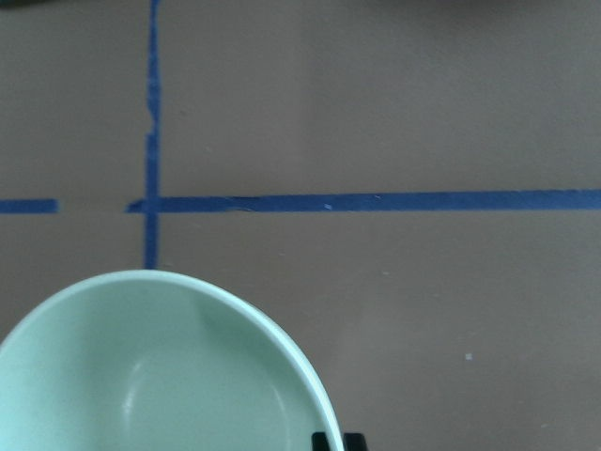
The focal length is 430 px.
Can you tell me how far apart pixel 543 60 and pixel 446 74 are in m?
0.048

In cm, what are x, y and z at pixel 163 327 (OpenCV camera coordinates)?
(-6.0, 4.5, 19.0)

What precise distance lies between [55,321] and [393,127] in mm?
189

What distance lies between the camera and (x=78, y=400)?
0.188 meters

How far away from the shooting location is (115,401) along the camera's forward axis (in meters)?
0.194

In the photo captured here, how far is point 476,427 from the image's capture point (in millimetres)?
221

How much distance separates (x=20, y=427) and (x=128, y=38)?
0.762 feet

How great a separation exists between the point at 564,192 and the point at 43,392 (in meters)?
0.258

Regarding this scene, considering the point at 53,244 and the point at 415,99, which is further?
the point at 53,244

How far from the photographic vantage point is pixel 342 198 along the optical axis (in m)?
0.245

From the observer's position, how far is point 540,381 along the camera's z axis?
0.707 ft

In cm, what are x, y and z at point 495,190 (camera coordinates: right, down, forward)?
(10.1, -1.8, 22.5)

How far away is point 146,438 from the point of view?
194 mm

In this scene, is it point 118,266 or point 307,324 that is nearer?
point 307,324

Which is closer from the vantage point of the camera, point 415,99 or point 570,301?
point 570,301

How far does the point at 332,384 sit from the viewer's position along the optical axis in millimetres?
239

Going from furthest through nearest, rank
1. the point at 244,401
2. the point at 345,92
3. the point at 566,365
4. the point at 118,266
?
the point at 118,266
the point at 345,92
the point at 566,365
the point at 244,401

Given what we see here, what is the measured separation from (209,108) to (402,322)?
17.0 centimetres

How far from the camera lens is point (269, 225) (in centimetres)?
25.4

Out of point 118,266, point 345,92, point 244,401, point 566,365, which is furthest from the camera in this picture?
point 118,266

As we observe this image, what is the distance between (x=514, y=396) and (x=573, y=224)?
3.58 inches

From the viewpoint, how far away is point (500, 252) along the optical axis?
22.3cm

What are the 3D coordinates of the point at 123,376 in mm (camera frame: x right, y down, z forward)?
(-79, 68, 194)
